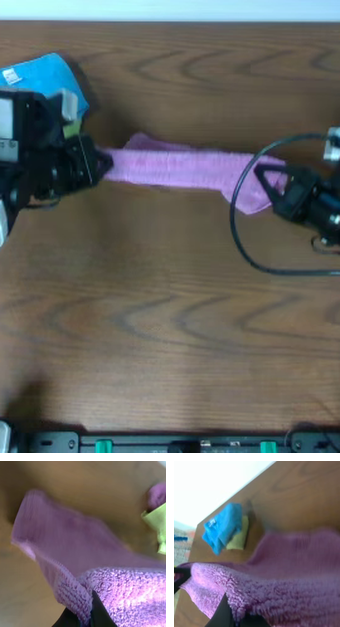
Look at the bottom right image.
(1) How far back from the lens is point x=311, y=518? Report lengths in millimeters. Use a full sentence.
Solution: From where the picture was taken, point x=311, y=518 is about 309 mm away.
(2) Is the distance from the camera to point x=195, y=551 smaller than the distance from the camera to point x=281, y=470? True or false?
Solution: False
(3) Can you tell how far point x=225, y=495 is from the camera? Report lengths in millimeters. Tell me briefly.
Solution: Point x=225, y=495 has a depth from the camera of 699 mm.
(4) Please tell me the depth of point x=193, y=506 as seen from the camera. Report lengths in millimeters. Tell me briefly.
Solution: The camera sees point x=193, y=506 at a depth of 855 mm.
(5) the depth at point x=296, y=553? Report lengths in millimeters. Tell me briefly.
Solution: The scene depth at point x=296, y=553 is 306 mm.
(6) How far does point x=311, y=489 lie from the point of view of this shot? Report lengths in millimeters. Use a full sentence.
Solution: Seen from the camera, point x=311, y=489 lies at a depth of 331 mm.
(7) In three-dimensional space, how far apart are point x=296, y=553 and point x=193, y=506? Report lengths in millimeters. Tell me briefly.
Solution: Point x=296, y=553 and point x=193, y=506 are 755 mm apart.
